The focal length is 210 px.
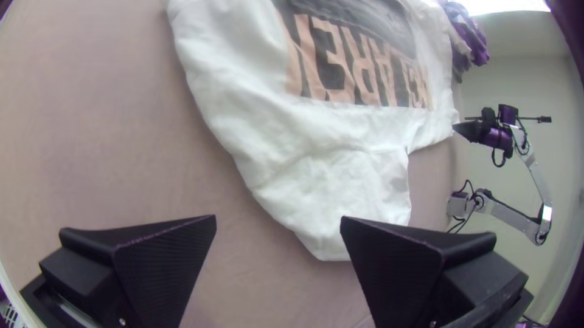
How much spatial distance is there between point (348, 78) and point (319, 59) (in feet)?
0.147

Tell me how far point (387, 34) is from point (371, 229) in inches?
13.81

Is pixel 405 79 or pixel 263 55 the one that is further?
pixel 405 79

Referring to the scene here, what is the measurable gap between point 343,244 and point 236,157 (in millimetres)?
132

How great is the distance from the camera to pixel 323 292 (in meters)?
0.229

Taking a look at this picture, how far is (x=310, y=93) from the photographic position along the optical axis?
19.1 centimetres

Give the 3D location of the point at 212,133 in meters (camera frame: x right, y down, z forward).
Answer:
(-0.051, -0.027, 0.158)

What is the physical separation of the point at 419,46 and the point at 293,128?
1.422ft

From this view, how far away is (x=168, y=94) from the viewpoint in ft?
0.457

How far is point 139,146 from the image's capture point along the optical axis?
0.433 ft

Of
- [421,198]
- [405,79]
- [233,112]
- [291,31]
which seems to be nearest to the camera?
[233,112]

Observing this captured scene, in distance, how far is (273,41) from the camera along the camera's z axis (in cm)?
15.0

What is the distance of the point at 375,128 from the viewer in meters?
0.240

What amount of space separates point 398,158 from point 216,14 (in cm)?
24.7

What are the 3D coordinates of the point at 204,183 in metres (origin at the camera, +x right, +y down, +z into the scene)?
(-0.057, 0.012, 0.158)

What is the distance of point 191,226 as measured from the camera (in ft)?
0.262

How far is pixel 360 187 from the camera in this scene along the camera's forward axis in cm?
20.5

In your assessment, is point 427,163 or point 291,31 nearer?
point 291,31

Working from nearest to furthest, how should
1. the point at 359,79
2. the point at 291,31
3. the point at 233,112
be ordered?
the point at 233,112
the point at 291,31
the point at 359,79

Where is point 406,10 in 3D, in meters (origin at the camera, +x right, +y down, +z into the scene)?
(0.310, -0.378, 0.321)

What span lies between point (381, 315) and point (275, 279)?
0.148 meters

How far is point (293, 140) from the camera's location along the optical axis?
16.3 centimetres
